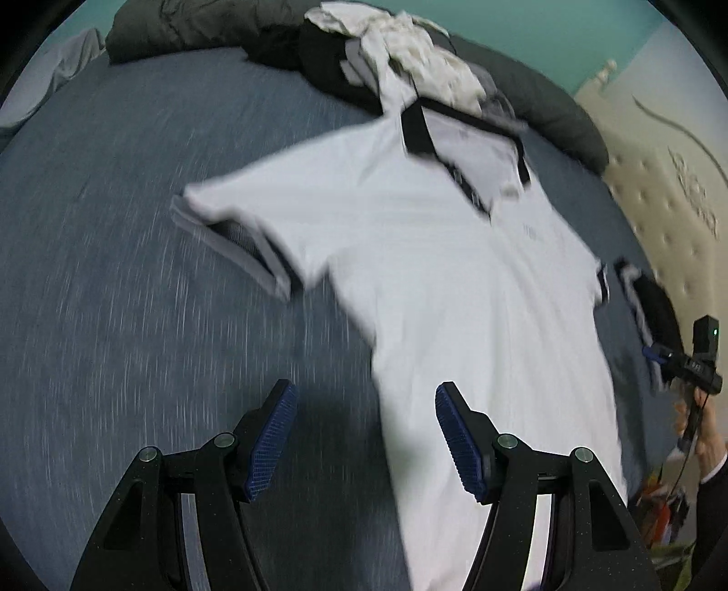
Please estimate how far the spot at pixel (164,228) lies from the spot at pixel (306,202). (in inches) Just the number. 5.5
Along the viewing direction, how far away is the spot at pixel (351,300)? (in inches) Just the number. 9.3
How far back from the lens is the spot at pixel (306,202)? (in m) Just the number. 0.246
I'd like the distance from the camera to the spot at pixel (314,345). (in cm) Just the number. 21.9
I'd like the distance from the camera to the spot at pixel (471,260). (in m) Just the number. 0.306
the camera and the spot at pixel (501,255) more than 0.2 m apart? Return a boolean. true
